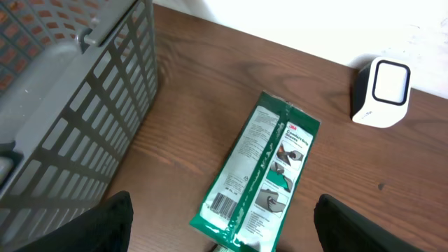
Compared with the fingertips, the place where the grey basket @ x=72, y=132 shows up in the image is higher.
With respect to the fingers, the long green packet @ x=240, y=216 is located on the right.
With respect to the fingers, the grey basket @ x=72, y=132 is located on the left.
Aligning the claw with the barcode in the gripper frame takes 0 centimetres left and 20 centimetres down.
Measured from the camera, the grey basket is 19 centimetres away.
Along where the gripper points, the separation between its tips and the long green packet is 19 centimetres.
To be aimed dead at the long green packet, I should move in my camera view down.
